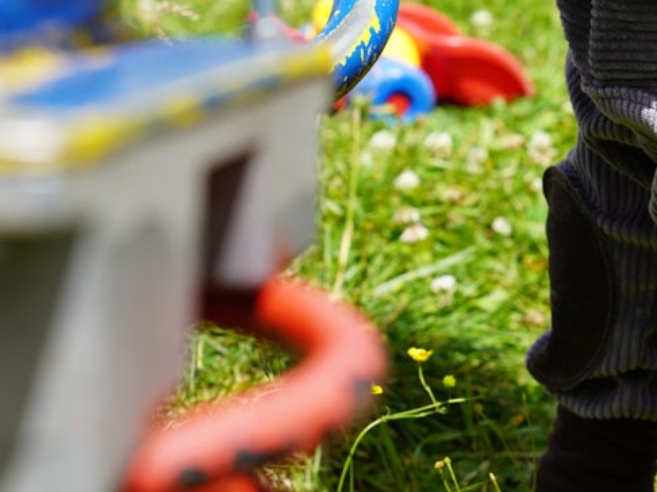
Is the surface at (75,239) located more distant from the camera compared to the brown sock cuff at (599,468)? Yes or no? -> No.
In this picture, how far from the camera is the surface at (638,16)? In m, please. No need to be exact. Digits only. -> 1.3
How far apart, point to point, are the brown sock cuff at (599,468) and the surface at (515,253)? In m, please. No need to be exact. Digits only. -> 0.4
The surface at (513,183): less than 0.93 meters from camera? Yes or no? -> No.
